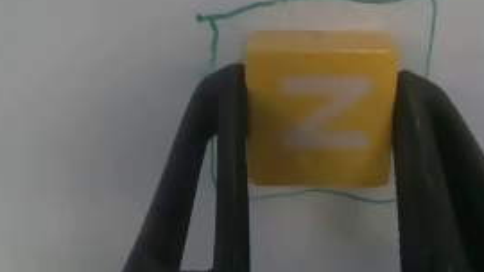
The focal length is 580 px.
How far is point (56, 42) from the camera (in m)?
0.129
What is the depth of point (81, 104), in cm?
13.5
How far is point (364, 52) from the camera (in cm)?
11.5
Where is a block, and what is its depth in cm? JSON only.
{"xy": [318, 72], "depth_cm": 11.6}
